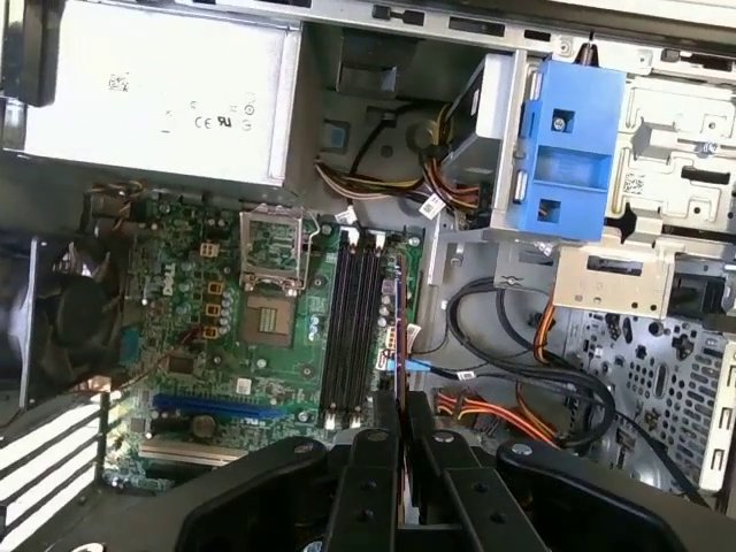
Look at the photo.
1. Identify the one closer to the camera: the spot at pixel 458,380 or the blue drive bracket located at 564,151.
blue drive bracket located at 564,151
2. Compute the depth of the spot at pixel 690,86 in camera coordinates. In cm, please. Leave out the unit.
22.4
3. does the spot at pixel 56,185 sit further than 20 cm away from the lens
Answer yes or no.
Yes.
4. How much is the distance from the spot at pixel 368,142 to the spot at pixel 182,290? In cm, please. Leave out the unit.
19.2
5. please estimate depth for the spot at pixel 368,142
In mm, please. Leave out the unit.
371
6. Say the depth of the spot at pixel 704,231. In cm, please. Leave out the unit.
22.9
